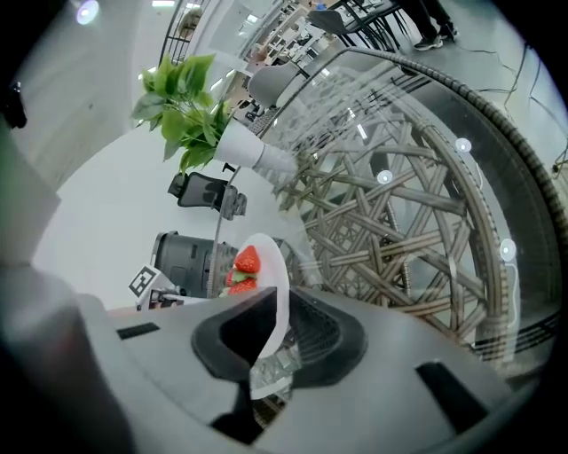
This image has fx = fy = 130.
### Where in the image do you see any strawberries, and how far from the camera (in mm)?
(247, 262), 145 millimeters

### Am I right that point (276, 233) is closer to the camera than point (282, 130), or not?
Yes.

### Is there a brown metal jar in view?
No.

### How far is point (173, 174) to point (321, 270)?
2411 millimeters.

